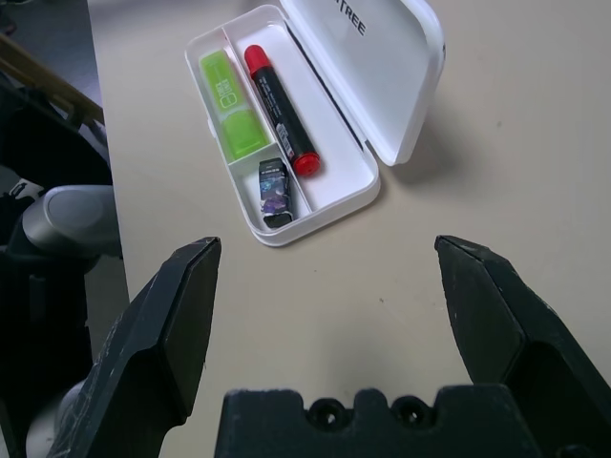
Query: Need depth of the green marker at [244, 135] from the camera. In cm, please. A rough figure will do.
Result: About 25 cm
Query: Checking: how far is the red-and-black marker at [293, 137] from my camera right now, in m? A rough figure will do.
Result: About 0.24 m
